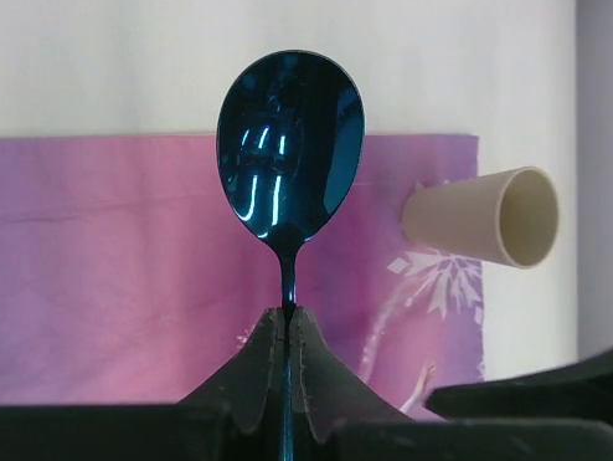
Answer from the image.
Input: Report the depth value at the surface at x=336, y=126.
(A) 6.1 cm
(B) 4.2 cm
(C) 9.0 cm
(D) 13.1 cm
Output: (D) 13.1 cm
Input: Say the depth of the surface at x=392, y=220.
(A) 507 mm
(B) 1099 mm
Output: (A) 507 mm
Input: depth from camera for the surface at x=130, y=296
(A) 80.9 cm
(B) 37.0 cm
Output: (B) 37.0 cm
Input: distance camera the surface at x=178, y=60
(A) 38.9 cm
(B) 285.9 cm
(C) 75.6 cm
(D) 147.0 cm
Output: (A) 38.9 cm
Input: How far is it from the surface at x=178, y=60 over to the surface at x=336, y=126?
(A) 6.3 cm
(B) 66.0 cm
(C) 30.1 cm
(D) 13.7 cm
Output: (C) 30.1 cm
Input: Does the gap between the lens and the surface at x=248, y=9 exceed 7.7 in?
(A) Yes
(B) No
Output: (A) Yes
